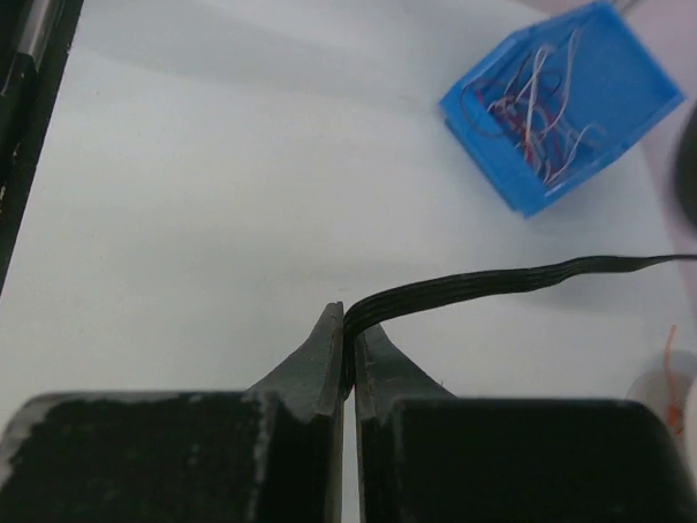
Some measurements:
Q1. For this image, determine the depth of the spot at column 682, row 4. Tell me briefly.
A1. From the viewpoint of this photo, the spot at column 682, row 4 is 0.622m away.

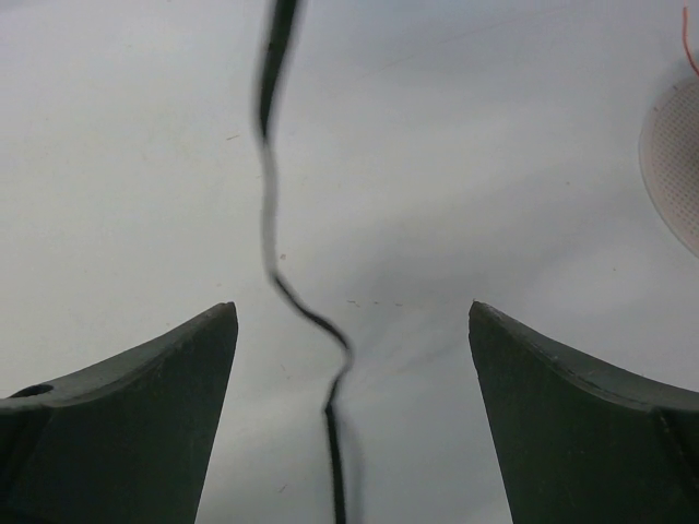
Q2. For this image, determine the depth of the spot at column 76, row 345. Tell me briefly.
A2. From the viewpoint of this photo, the spot at column 76, row 345 is 0.272m away.

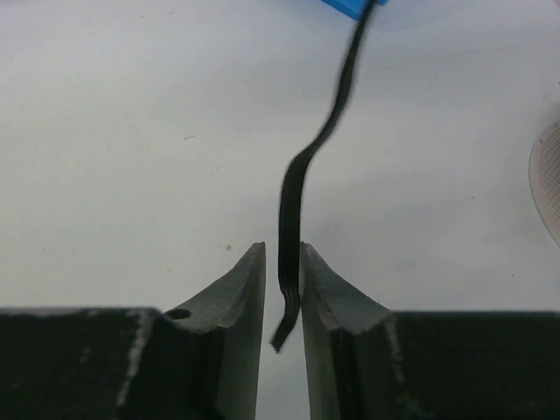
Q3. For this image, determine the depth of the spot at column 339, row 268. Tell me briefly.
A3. From the viewpoint of this photo, the spot at column 339, row 268 is 0.265m away.

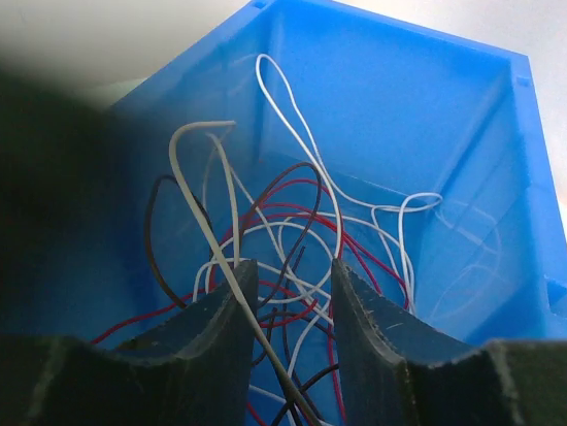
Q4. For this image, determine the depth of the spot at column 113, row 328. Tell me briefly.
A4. From the viewpoint of this photo, the spot at column 113, row 328 is 0.156m away.

